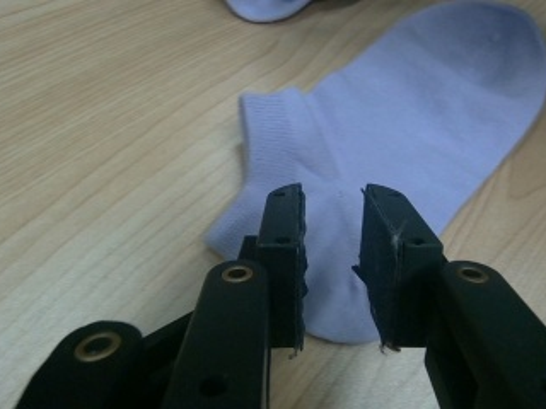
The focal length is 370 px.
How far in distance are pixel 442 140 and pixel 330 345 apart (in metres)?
0.10

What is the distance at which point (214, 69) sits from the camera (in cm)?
16.9

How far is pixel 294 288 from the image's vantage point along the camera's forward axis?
0.238 feet

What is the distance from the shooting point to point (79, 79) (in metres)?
0.16

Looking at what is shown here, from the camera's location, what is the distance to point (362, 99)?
0.539 ft

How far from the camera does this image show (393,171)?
0.15 metres

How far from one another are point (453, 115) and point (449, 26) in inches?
2.08

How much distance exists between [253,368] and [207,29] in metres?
0.17

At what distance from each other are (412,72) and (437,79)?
1.3cm

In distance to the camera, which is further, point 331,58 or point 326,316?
point 331,58

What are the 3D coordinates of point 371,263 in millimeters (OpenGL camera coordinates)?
(24, -14, -87)

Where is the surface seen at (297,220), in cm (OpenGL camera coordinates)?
(0.5, -0.4, -8.1)

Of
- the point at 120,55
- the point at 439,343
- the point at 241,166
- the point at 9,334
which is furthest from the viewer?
the point at 120,55

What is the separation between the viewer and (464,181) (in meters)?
0.15

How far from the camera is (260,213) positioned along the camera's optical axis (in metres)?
0.12

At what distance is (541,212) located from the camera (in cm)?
14.9

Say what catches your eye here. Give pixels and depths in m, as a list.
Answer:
- sock (413, 109): 0.165 m
